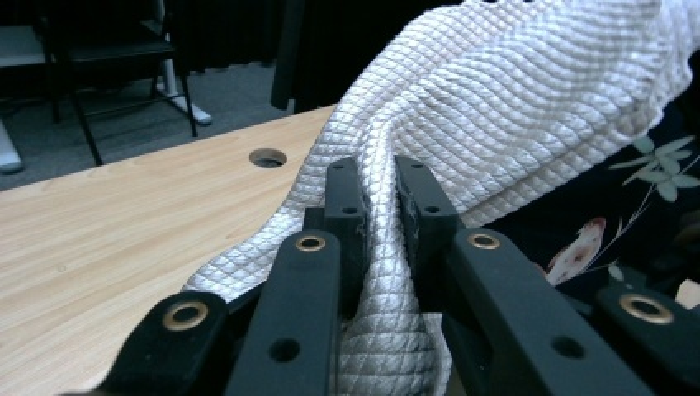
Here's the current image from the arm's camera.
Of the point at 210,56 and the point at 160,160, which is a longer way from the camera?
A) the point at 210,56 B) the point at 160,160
A)
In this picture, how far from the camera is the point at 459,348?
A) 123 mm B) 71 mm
B)
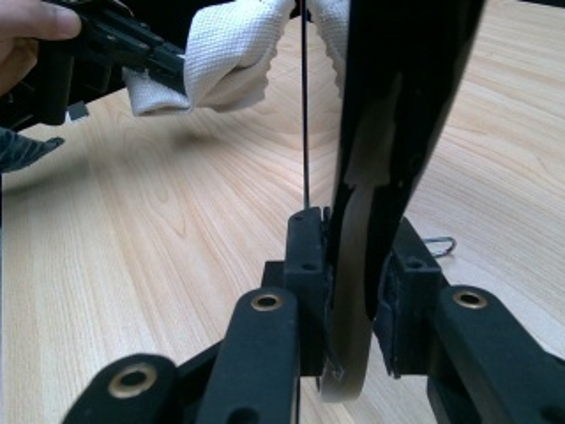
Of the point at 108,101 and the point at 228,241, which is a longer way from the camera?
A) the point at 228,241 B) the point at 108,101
B)
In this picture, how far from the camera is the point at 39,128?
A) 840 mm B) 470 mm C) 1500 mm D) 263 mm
B)
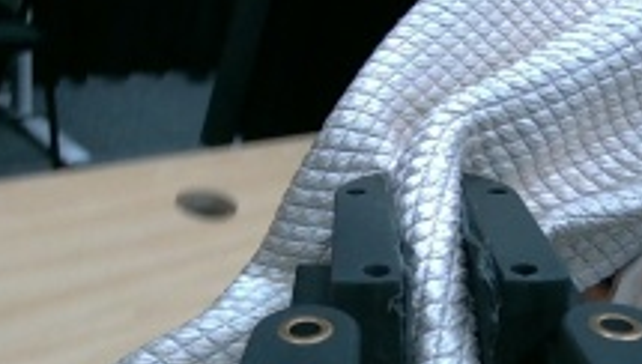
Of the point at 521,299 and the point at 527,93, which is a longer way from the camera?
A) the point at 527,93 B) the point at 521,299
A)
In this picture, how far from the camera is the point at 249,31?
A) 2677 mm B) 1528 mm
B)
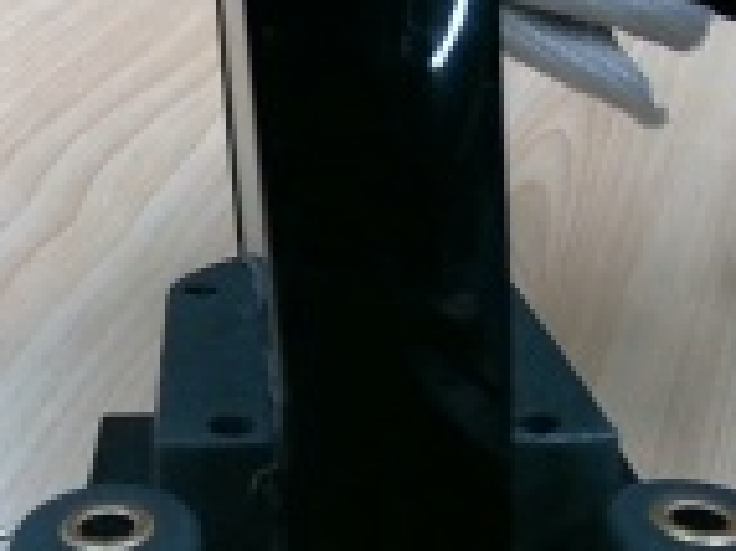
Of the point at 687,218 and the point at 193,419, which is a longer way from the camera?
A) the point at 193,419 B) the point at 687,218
B)
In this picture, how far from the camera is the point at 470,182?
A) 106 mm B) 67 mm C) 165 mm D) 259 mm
B)
